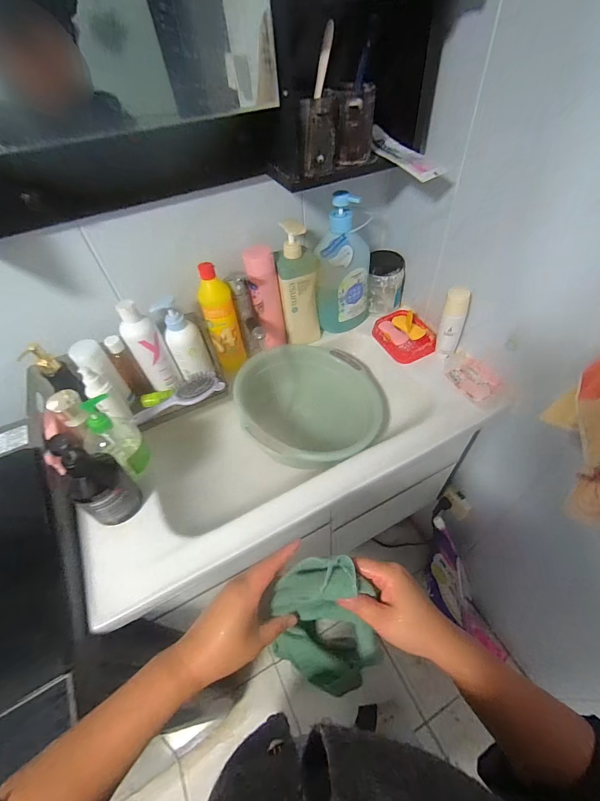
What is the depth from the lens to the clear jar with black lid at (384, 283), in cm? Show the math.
Opposite edges: (387, 249), (382, 316)
Real size across the line of sight ~ 15.8 cm
Apparent size = sqrt((387 - 382)**2 + (316 - 249)**2) = 67 px
Focal length ~ 340 px
Distance = focal length * real size / apparent size = 340 * 15.8 / 67 = 80.2 cm
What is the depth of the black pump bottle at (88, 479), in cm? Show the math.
Opposite edges: (54, 436), (129, 519)
Real size across the line of sight ~ 16.6 cm
Apparent size = sqrt((129 - 54)**2 + (519 - 436)**2) = 112 px
Distance = focal length * real size / apparent size = 340 * 16.6 / 112 = 50.4 cm
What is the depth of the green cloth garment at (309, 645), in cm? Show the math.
Opposite edges: (337, 556), (337, 697)
Real size across the line of sight ~ 14.5 cm
Apparent size = 697 - 556 = 141 px
Distance = focal length * real size / apparent size = 340 * 14.5 / 141 = 35.0 cm
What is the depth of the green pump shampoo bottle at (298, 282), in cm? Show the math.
Opposite edges: (293, 220), (301, 344)
Real size across the line of sight ~ 26.2 cm
Apparent size = sqrt((301 - 293)**2 + (344 - 220)**2) = 124 px
Distance = focal length * real size / apparent size = 340 * 26.2 / 124 = 71.8 cm
